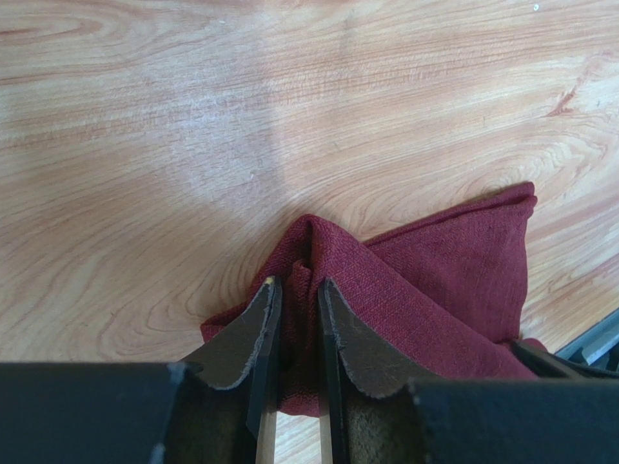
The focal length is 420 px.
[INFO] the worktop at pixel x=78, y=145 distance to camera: 10.9 cm
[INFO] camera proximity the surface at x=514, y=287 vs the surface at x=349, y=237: the surface at x=349, y=237
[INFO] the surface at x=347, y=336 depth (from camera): 9.3 cm
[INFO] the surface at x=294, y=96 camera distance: 13.9 cm
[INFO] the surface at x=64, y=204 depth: 11.2 cm
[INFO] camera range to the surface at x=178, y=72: 11.7 cm
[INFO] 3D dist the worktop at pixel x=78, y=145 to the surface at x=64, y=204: 1.7 cm
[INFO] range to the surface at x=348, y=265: 16.4 cm
